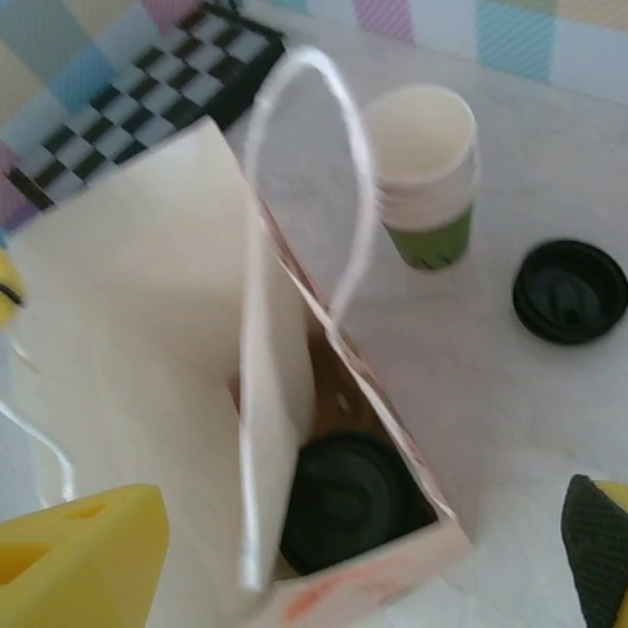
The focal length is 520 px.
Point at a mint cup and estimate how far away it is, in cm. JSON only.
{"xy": [421, 124], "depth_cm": 39.0}
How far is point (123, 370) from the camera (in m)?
0.289
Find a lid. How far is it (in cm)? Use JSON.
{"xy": [569, 287], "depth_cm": 42.8}
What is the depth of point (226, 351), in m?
0.382
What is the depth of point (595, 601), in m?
0.082
